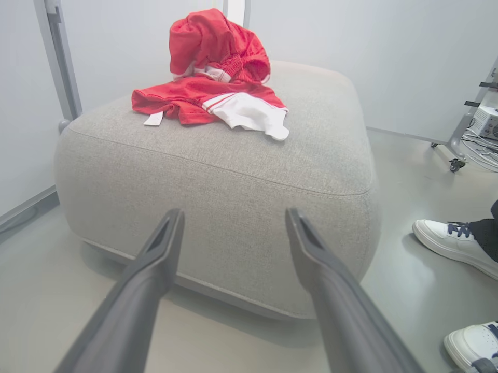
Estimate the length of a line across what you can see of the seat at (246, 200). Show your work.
True size ≈ 54.2 cm
Opposite edges: (82, 240), (375, 169)
Size in pixels = √((375 - 82)² + (240 - 169)²) = 301 px
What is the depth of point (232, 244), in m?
0.37
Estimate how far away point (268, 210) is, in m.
0.33
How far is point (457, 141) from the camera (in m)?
1.25
